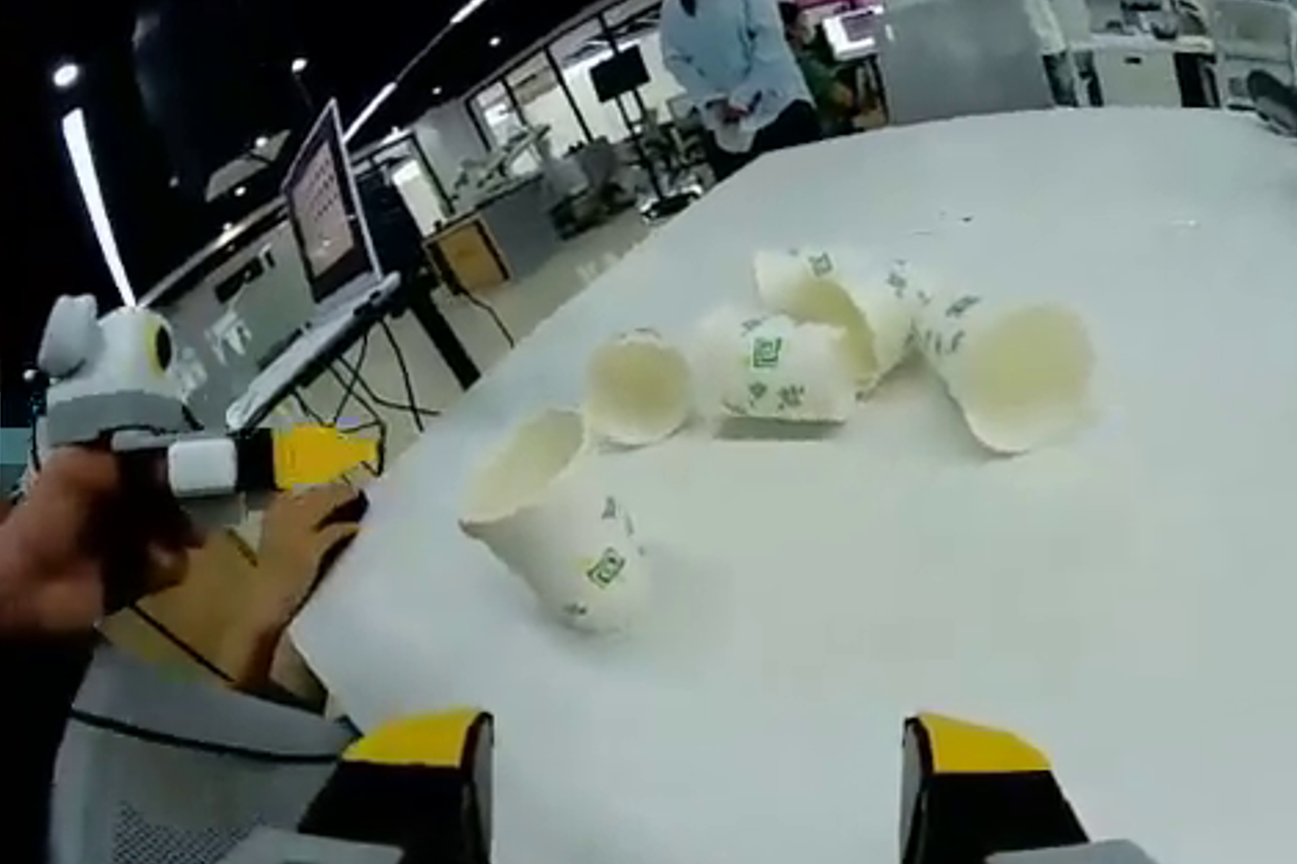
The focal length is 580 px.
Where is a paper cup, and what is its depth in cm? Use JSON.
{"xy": [539, 512], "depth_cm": 22.0}
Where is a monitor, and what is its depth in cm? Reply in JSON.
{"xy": [318, 189], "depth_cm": 59.6}
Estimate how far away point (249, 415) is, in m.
0.488
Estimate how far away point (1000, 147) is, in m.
0.668
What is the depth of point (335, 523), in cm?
46.7
